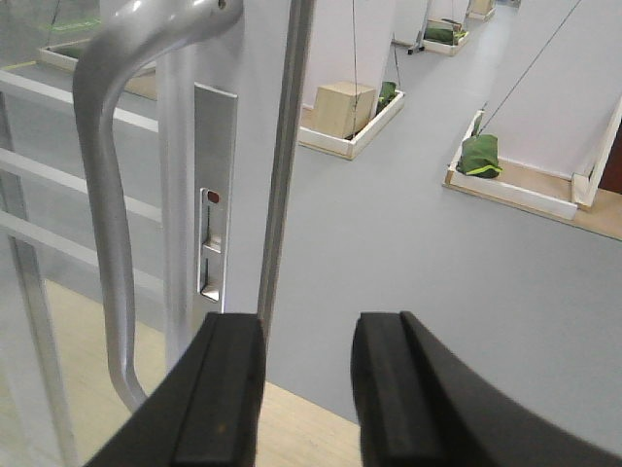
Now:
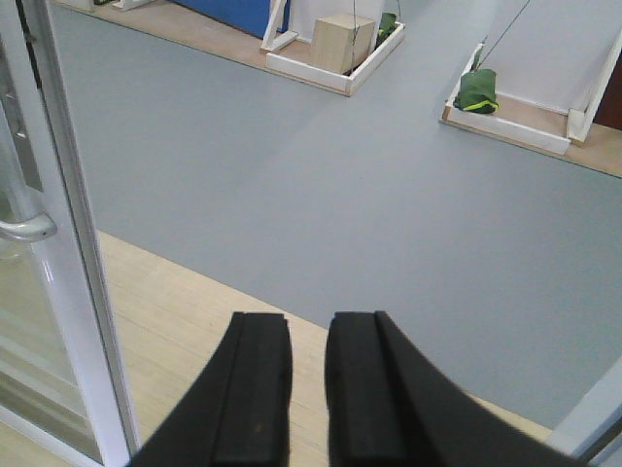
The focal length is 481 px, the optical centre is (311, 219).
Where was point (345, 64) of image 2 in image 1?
[347, 129]
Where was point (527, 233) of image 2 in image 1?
[541, 302]
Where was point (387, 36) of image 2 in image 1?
[387, 103]
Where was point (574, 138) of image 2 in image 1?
[581, 203]
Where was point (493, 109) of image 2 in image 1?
[496, 174]
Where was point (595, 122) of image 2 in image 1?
[600, 187]
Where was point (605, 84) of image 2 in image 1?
[609, 149]
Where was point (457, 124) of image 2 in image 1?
[460, 188]
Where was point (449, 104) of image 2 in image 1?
[451, 168]
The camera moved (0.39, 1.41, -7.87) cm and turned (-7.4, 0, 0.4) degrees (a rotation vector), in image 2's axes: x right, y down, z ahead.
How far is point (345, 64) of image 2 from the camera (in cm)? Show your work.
Same point in image 1: (347, 129)
Lens distortion: small
Without the rotation = (347, 129) rotated by (7.4, 0, -0.4) degrees = (347, 62)
Disparity in x = 347 - 345 = 2 px, too small to triangulate
Depth ≈ 269.5 cm
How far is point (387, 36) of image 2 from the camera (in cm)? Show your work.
Same point in image 1: (387, 103)
Lens distortion: small
Without the rotation = (387, 103) rotated by (7.4, 0, -0.4) degrees = (389, 34)
Disparity in x = 389 - 387 = 2 px, too small to triangulate
Depth ≈ 325.3 cm
